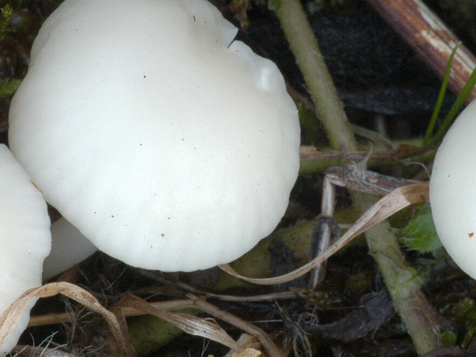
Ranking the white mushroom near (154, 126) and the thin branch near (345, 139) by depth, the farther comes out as the thin branch.
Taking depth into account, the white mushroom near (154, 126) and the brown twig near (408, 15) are 3.3 centimeters apart.
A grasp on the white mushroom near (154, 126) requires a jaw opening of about 2.5 centimeters.
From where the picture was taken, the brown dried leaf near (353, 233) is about 9.8 centimeters away.
